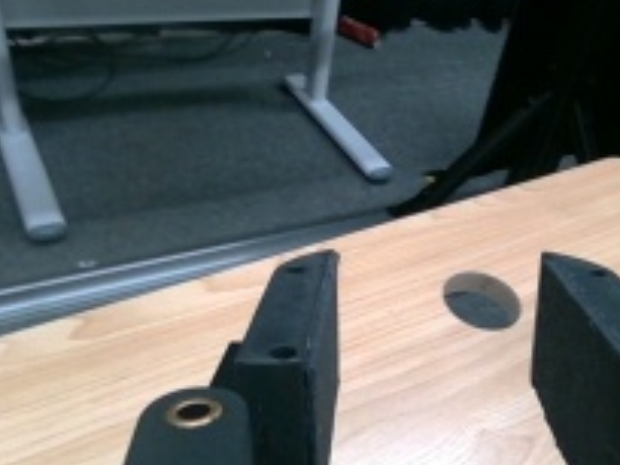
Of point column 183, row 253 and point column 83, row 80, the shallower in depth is point column 183, row 253.
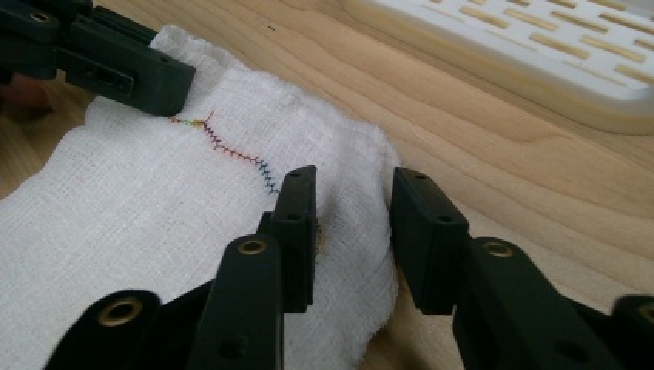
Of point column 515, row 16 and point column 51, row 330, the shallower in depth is point column 51, row 330.
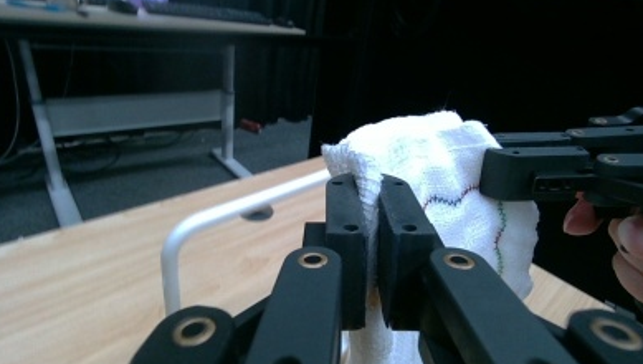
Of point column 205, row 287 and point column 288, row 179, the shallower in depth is point column 205, row 287.
